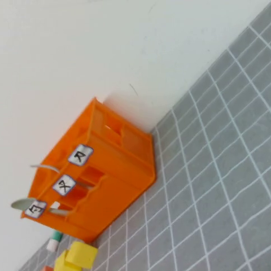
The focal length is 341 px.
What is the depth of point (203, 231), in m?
0.401
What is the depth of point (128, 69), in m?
0.576
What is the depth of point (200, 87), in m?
0.580
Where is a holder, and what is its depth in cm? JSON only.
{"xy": [96, 175], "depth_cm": 52.1}
